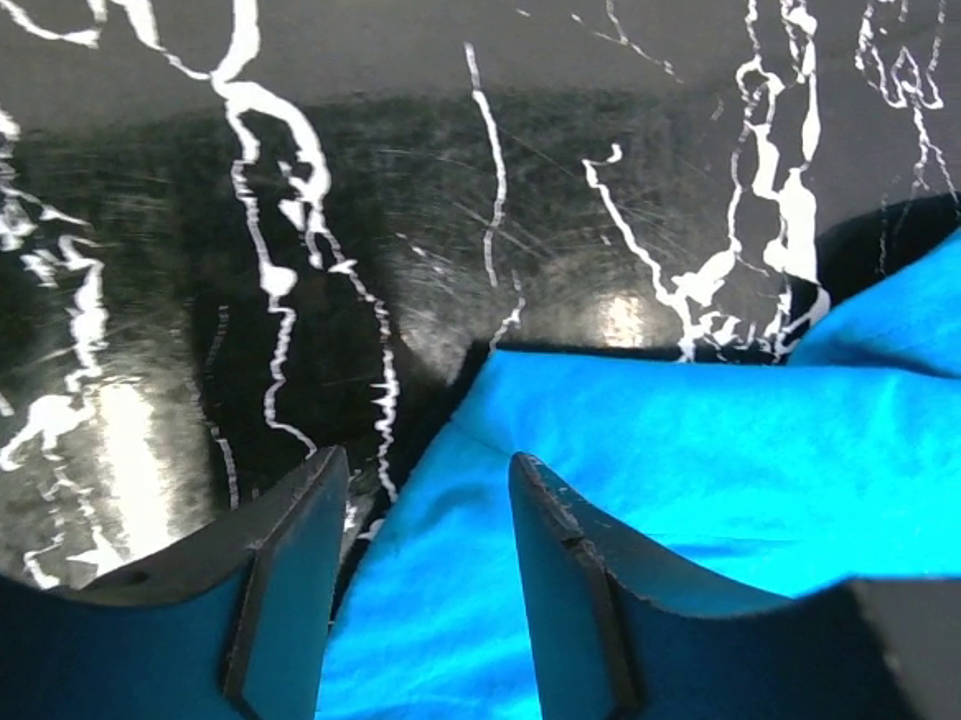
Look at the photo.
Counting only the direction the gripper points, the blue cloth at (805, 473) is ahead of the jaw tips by 1.1 centimeters.
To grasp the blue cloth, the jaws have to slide right.
